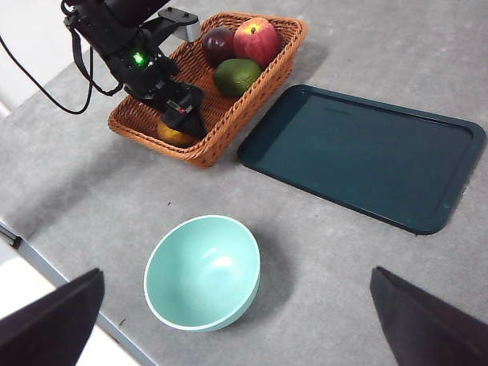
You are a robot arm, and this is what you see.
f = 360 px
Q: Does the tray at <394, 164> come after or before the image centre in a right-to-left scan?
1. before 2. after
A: 1. before
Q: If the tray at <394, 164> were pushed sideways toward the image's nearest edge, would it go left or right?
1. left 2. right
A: 2. right
